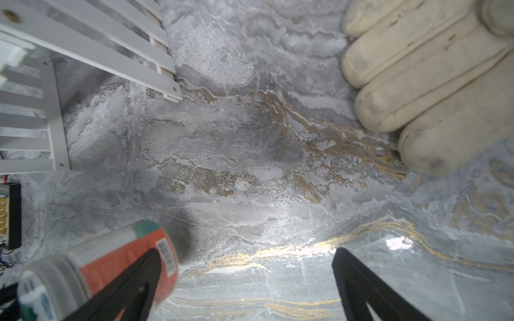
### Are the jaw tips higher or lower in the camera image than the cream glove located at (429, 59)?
lower

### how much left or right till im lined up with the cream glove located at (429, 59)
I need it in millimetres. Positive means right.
127

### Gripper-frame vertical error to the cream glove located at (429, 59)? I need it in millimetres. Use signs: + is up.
89

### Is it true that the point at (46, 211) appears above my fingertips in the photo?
yes

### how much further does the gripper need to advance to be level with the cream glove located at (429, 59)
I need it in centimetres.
8.1

